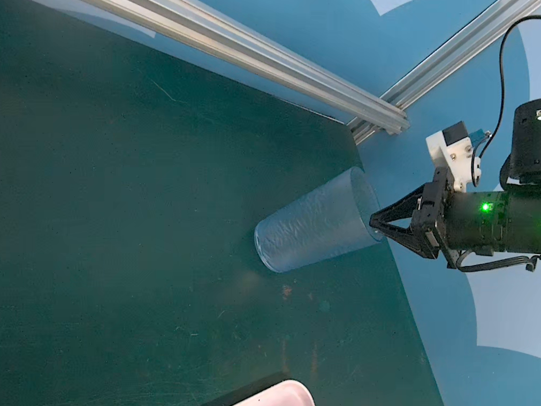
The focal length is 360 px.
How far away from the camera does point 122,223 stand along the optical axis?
0.368 m

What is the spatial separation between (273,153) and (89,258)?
0.906 feet

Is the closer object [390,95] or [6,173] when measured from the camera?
[6,173]

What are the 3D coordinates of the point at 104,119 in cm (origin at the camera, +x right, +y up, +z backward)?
(-14.9, 6.8, -40.4)

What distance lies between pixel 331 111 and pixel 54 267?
0.495 m

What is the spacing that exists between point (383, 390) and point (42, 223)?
0.441 m

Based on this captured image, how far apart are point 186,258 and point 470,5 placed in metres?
0.556

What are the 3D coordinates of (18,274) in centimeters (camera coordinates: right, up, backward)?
(-17.7, -5.2, -30.6)

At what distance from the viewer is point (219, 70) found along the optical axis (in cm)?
53.4

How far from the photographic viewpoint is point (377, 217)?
38.7cm

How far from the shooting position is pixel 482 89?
1.979ft

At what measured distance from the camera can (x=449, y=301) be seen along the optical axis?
61.4 centimetres

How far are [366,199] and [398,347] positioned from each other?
11.68 inches

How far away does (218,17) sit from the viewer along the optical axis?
0.443 metres

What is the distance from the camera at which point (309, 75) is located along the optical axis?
0.533 meters

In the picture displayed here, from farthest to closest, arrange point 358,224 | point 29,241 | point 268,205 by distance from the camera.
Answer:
point 268,205 > point 358,224 > point 29,241

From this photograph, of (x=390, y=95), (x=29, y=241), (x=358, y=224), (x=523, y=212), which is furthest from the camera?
(x=390, y=95)

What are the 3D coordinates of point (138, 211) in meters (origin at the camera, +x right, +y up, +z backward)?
(-0.119, -0.012, -0.382)

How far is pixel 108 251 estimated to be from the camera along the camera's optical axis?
13.78 inches

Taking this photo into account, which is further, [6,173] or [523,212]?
[6,173]

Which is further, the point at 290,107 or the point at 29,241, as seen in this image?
the point at 290,107

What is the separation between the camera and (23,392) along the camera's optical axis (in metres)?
0.273

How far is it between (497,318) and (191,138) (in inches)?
21.79
